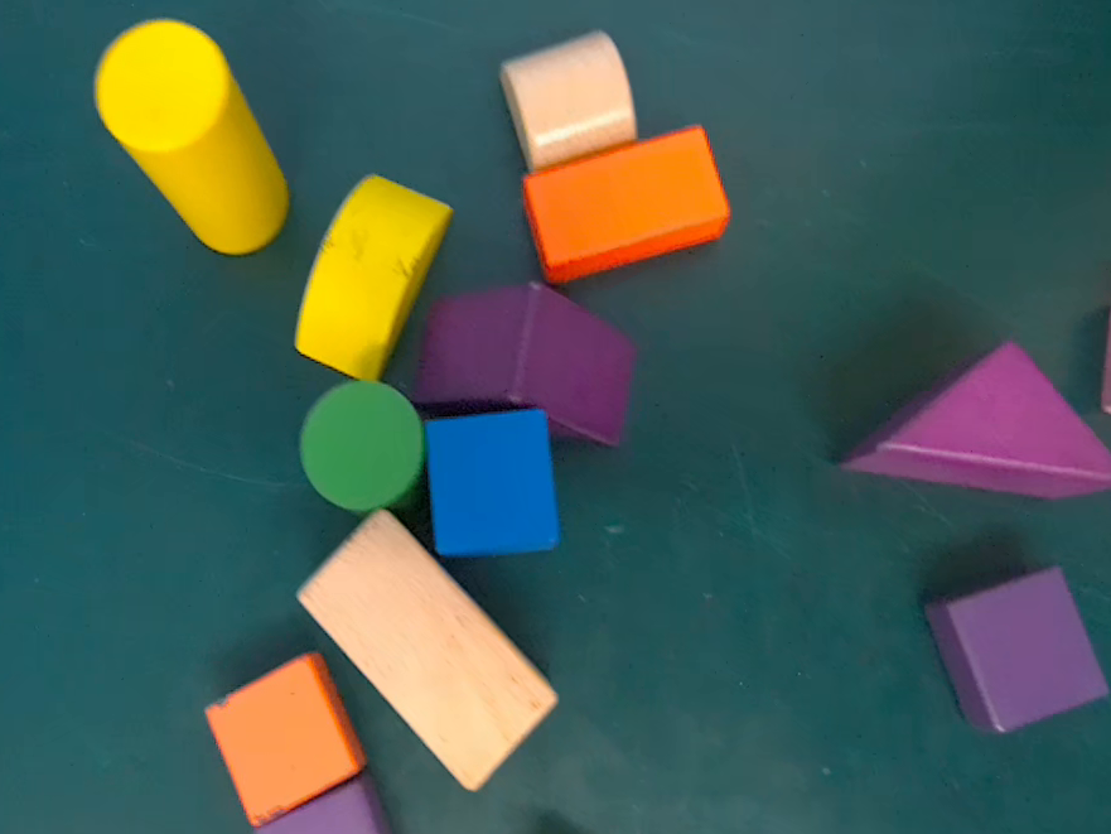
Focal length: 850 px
Question: Which half of the photo would a careless crop have to discard to lose the triangular wedge at x=988, y=430, right or left?
Answer: right

Question: Between the cube at x=1014, y=649 and the image centre, which has the larger pixel x-coordinate, the centre or the object?
Answer: the object

